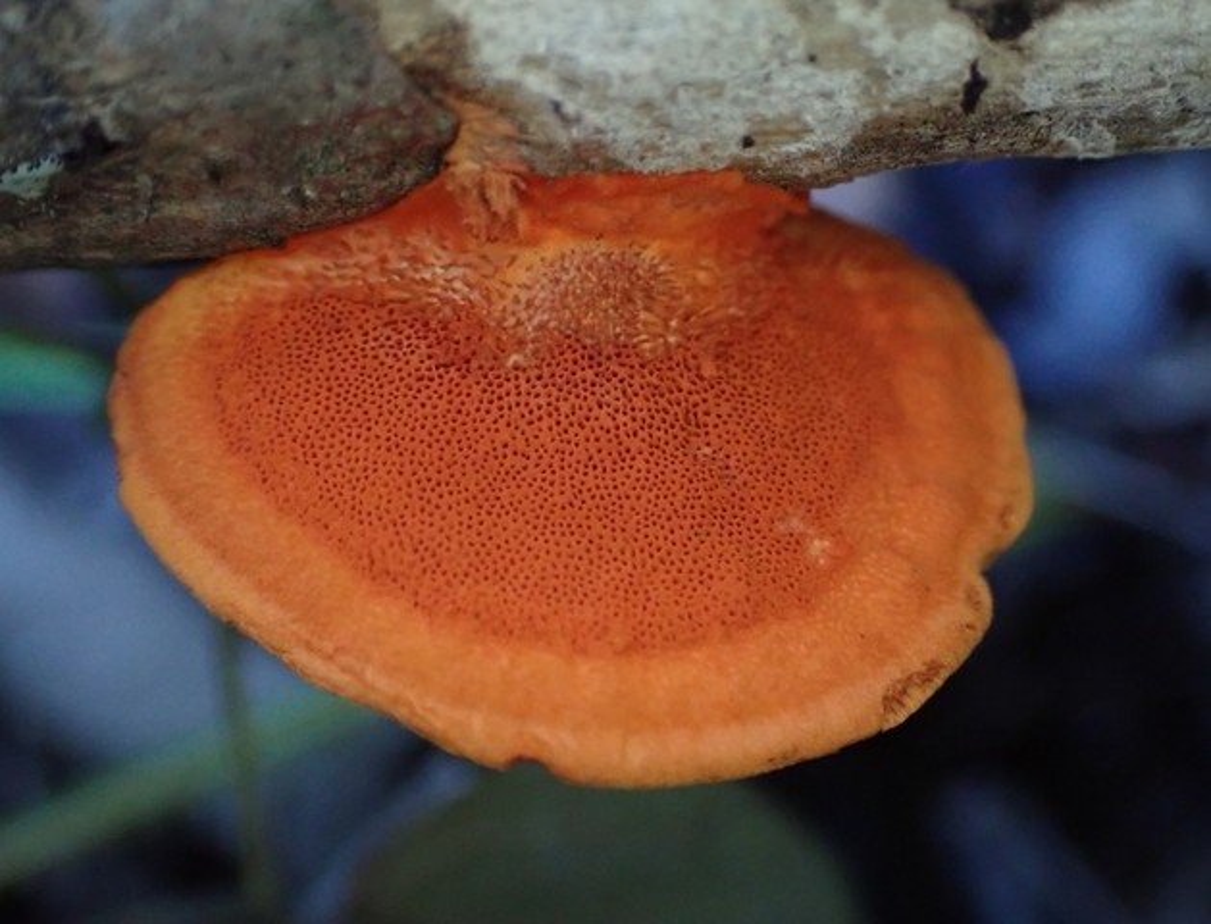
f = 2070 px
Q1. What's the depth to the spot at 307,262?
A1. It's about 0.074 m away.

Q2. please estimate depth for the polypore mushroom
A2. That's 0.072 m.

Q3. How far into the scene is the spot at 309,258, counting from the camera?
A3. About 0.074 m from the camera.

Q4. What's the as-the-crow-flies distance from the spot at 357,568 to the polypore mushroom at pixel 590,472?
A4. I'd say 0.009 m.

